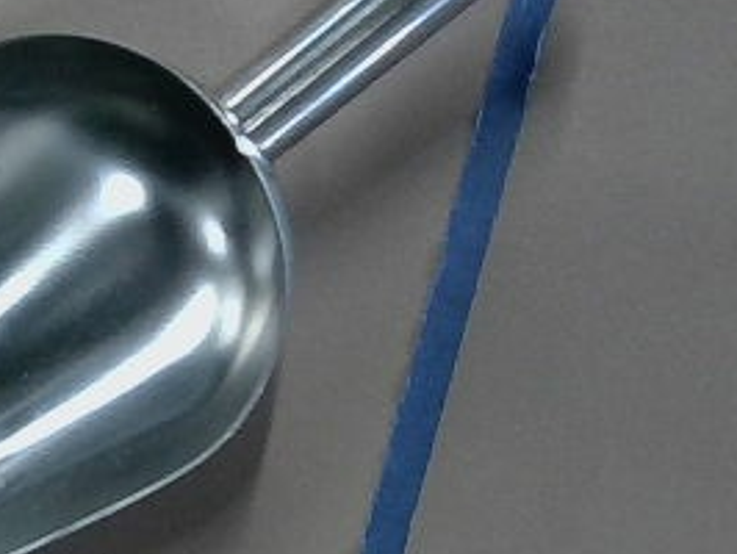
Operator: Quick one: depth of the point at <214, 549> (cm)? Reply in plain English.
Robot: The camera is 29.9 cm from the point at <214, 549>.
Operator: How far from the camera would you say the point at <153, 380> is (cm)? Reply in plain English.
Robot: Depth: 27.4 cm.
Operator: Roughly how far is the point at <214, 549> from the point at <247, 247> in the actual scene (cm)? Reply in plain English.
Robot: 7.8 cm
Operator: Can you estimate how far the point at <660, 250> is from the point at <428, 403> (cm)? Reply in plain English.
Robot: The distance is about 6.2 cm.
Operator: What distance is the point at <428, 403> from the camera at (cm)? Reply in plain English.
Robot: Estimated at 29.9 cm.
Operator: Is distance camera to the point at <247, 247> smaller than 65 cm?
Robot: Yes
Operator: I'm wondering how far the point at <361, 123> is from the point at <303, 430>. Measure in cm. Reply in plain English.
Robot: About 7.3 cm apart.
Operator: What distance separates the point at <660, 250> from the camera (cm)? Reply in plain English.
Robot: About 30.0 cm from the camera.
